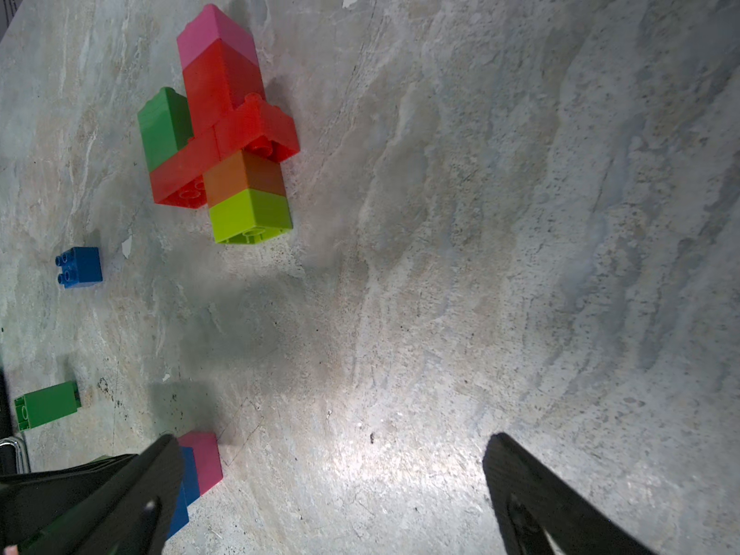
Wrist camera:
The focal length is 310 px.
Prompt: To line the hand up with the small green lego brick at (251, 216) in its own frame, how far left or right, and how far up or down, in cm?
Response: left: 4.0 cm / up: 4.1 cm

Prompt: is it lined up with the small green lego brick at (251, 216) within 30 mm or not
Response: no

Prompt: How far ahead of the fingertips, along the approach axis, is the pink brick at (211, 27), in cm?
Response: about 14.7 cm

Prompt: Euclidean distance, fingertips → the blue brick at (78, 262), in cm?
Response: about 30.6 cm

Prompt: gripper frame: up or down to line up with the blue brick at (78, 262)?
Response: down

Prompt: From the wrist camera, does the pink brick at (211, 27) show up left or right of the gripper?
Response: left

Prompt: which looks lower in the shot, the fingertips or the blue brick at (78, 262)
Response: the fingertips

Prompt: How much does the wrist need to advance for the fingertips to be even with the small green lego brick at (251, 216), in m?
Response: about 0.095 m

